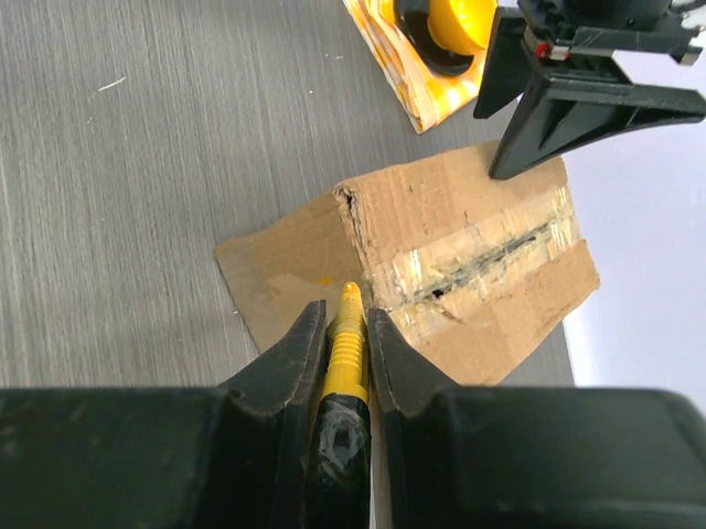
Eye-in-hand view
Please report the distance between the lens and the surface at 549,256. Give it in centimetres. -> around 33.9 cm
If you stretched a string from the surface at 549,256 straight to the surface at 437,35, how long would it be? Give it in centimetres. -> around 35.5 cm
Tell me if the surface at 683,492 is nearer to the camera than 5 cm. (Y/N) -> Y
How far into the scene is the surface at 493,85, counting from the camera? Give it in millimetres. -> around 337 mm
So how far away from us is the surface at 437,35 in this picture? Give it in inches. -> around 21.5 in
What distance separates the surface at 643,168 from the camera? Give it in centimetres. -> around 60.3 cm
